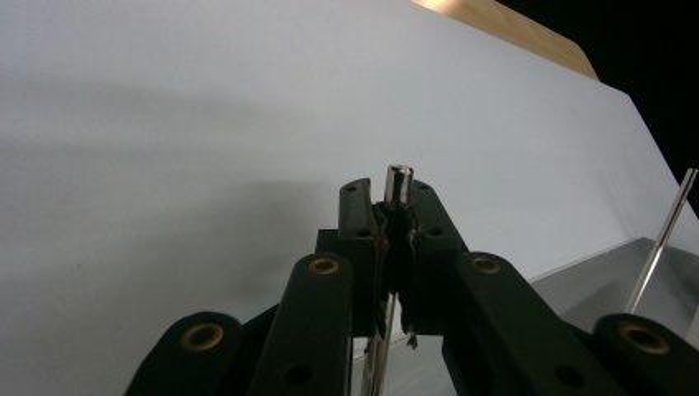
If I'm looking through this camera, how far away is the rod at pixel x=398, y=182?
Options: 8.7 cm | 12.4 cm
8.7 cm

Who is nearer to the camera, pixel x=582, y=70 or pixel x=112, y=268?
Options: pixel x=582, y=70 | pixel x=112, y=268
pixel x=112, y=268

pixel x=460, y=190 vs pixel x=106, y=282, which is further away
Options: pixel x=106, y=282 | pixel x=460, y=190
pixel x=460, y=190

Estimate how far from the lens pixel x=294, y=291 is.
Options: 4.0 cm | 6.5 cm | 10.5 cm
6.5 cm

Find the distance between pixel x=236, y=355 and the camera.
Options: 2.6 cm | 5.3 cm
5.3 cm

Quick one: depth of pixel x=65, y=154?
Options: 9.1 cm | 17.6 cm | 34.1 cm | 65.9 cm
9.1 cm

